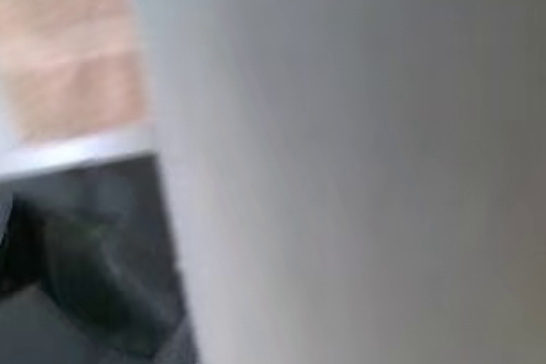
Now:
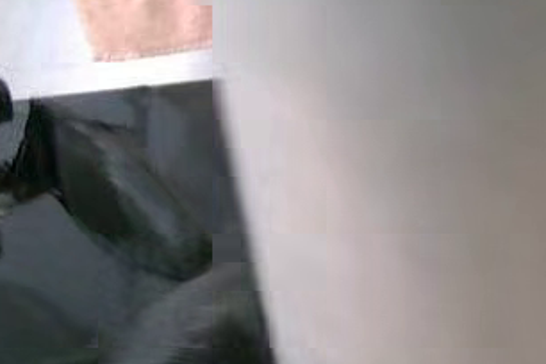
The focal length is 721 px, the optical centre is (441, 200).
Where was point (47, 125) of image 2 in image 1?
[33, 217]
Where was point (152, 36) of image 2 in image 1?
[83, 114]
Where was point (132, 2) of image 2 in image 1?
[61, 82]
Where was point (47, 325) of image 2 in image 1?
out of view
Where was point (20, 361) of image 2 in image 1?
out of view
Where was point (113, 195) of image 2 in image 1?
[114, 275]
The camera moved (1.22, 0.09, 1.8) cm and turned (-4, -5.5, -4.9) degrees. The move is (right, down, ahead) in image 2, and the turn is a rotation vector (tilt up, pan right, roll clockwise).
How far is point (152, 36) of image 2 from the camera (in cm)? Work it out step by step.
Same point in image 1: (83, 114)
Lens distortion: small
With the camera's turn undone = (83, 114) rotated by (4, 5.5, 4.9) degrees = (172, 40)
Parallax in x = 172 - 152 = 20 px
Pixels from centre = 172 - 441 = -269 px
Depth = (focal length · move right - pixels from centre · move ahead) / parallax = (721 · 1.22 - (-269) · 1.8) / 20 = (879.62 - (-484.2)) / 20 = 1363.82 / 20 = 68.2 cm
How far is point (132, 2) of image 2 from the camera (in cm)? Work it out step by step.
Same point in image 1: (61, 82)
Lens distortion: small
With the camera's turn undone = (61, 82) rotated by (4, 5.5, 4.9) degrees = (153, 8)
Parallax in x = 153 - 132 = 21 px
Pixels from centre = 153 - 441 = -288 px
Depth = (focal length · move right - pixels from centre · move ahead) / parallax = (721 · 1.22 - (-288) · 1.8) / 21 = (879.62 - (-518.4)) / 21 = 1398.02 / 21 = 66.6 cm
